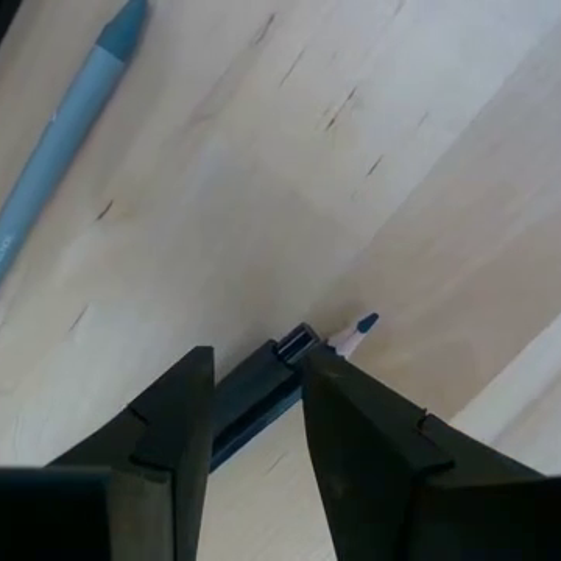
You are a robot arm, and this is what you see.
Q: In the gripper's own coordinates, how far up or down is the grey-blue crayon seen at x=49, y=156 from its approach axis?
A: up: 0.043 m
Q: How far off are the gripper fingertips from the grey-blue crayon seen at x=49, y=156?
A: approximately 0.070 m
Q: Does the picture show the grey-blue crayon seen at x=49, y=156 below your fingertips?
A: no
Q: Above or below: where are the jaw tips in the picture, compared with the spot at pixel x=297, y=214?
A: below
